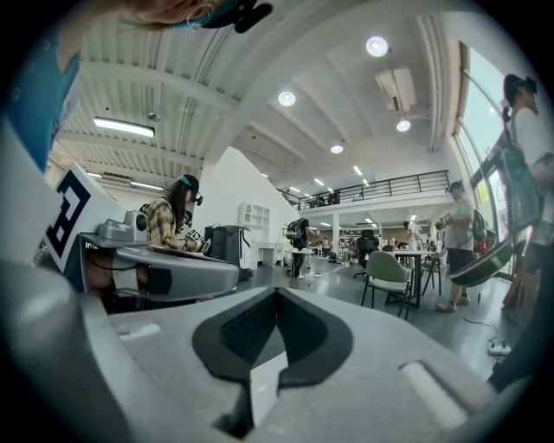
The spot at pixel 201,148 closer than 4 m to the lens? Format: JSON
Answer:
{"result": true}
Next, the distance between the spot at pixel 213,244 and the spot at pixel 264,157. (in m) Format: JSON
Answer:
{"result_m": 6.50}
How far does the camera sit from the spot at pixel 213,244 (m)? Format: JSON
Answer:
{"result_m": 2.26}
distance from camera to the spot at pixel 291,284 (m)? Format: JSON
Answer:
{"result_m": 2.37}
